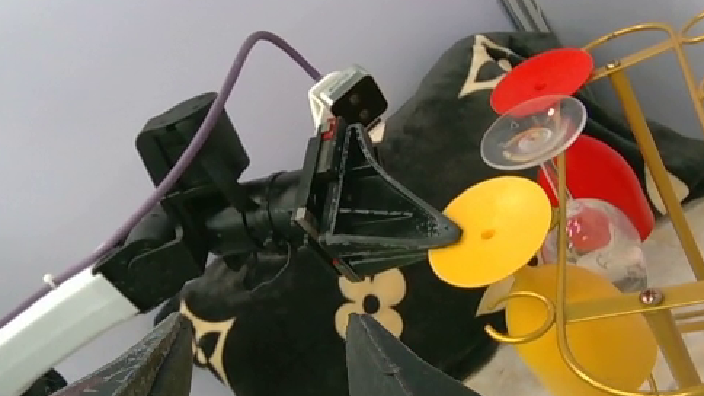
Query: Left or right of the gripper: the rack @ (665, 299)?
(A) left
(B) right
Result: B
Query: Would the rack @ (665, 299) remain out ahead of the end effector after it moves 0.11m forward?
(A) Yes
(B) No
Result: B
